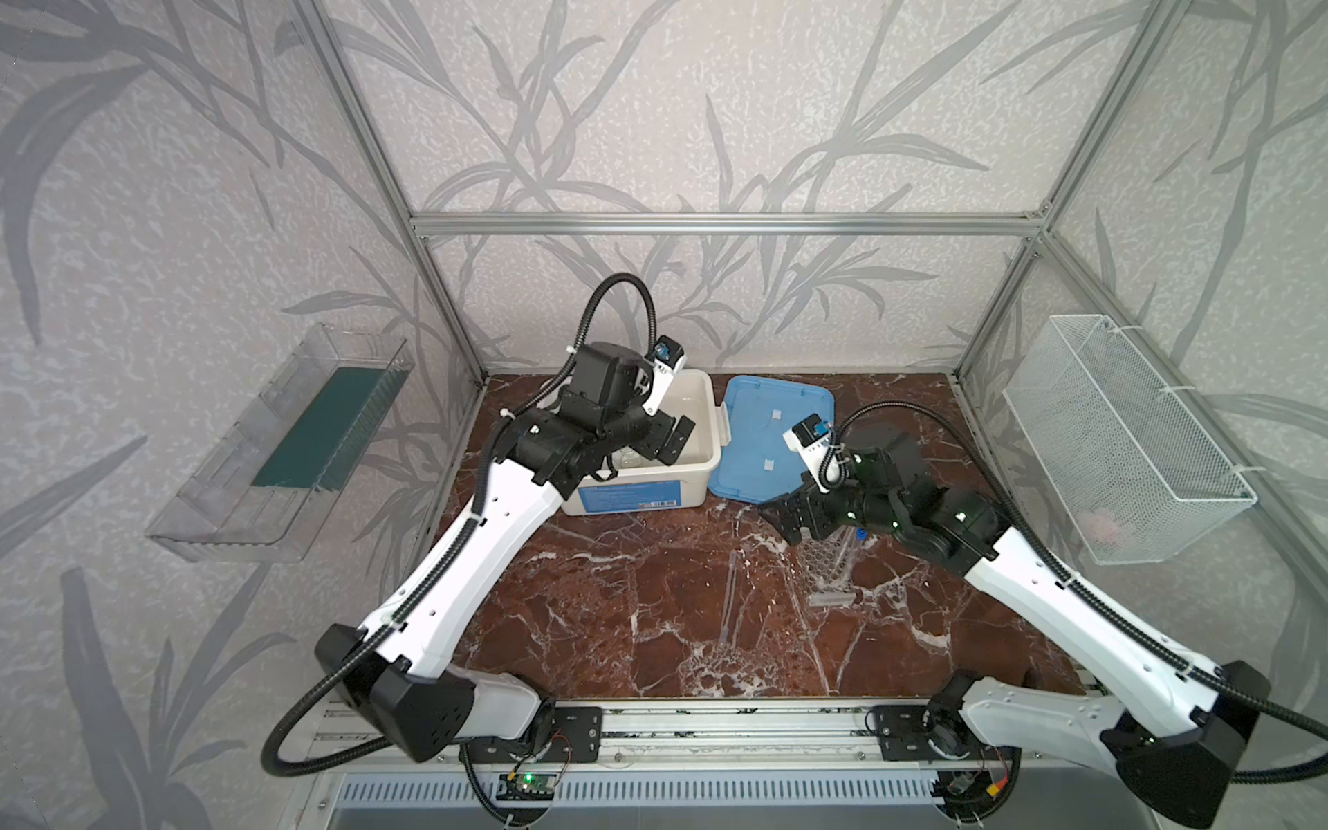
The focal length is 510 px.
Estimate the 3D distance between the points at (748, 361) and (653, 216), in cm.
43.8
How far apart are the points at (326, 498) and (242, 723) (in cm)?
30.7
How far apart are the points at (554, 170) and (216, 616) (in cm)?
80.6
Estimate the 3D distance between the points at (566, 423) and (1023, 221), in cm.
94.8
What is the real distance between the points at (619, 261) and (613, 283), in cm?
55.1
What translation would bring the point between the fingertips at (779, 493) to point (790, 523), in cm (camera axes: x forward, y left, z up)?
-10.2, 0.2, -2.1
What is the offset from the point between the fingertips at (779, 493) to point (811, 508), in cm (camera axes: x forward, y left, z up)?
-10.6, -2.3, -0.3
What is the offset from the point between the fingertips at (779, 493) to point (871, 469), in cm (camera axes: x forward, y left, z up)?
-18.3, -6.9, 5.3
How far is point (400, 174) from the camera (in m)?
0.901
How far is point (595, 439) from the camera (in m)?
0.510
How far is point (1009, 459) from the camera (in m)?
1.120
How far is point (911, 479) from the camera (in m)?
0.533
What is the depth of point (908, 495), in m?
0.530
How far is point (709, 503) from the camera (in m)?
1.008
